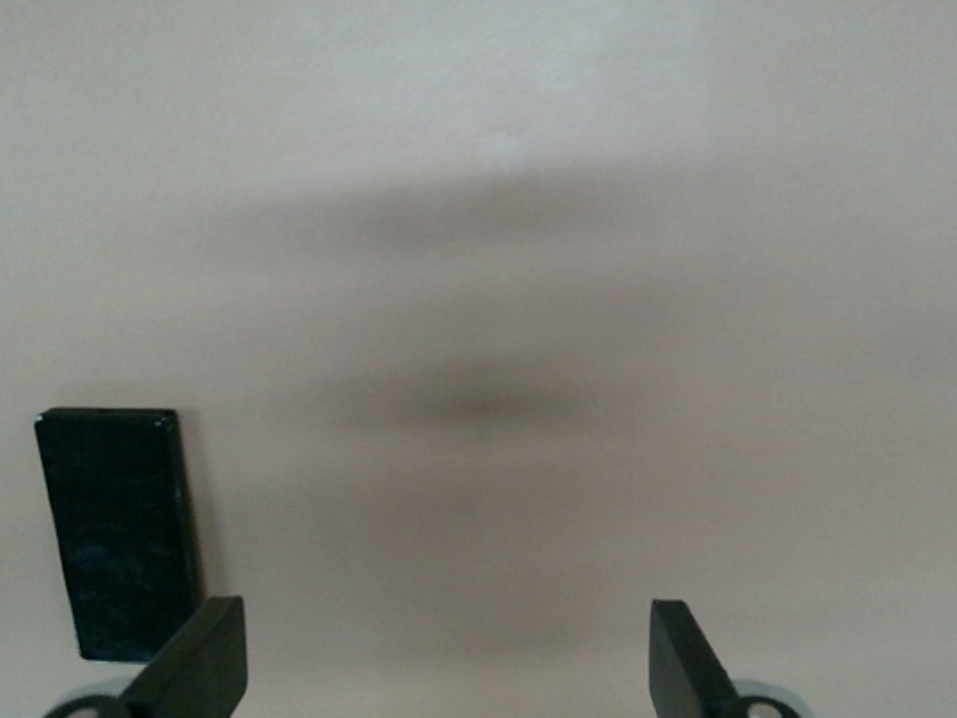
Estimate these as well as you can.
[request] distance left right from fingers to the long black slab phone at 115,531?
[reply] Should be 0.196 meters to the left.
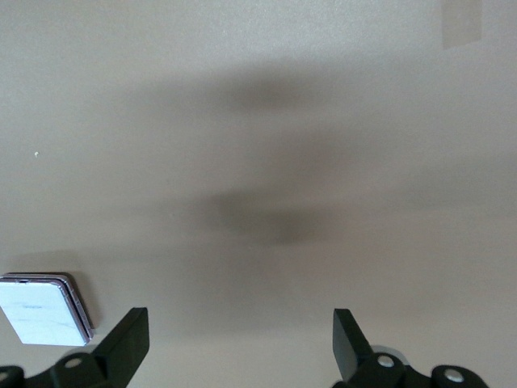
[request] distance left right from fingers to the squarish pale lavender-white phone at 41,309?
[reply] Should be 0.207 meters to the left.
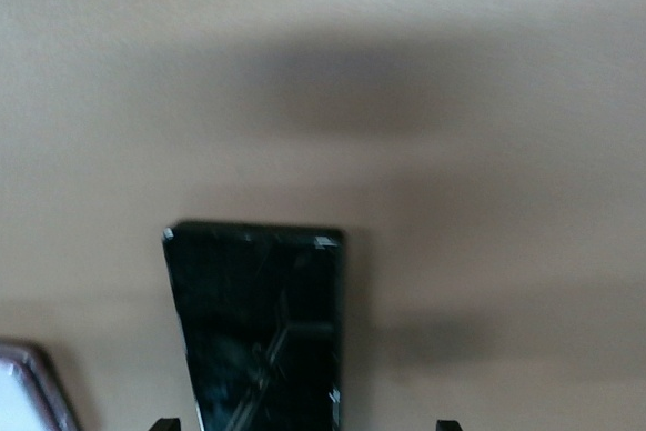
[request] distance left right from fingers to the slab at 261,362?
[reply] Should be 0.022 meters to the left.
